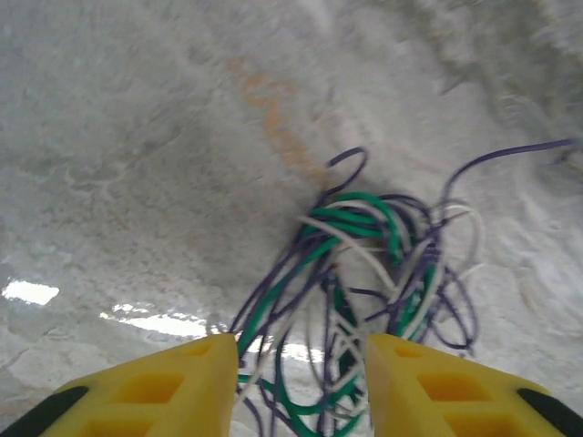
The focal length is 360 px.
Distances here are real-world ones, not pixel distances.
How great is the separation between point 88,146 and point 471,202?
16.7 cm

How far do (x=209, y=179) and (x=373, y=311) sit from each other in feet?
0.31

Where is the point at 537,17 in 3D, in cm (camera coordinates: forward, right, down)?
(16.8, 11.5, -9.6)

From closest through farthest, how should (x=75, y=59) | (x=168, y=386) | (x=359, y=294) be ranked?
1. (x=168, y=386)
2. (x=75, y=59)
3. (x=359, y=294)

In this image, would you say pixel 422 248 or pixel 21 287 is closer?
pixel 21 287

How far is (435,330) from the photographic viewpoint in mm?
181

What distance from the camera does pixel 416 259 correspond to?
0.15 metres

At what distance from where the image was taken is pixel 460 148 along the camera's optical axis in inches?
6.59

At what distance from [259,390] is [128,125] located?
0.12 meters

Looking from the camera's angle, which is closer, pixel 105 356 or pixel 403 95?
pixel 105 356

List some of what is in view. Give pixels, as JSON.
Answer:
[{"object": "cables", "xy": [364, 273]}]

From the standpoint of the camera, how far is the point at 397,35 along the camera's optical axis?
147 millimetres

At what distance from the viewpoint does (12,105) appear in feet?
0.36

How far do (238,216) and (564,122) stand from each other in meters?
0.18

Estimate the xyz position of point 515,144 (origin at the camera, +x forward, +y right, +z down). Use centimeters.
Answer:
(17.8, 11.0, -3.8)

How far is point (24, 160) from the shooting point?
0.371 feet

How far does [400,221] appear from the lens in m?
0.15

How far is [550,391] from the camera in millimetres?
225
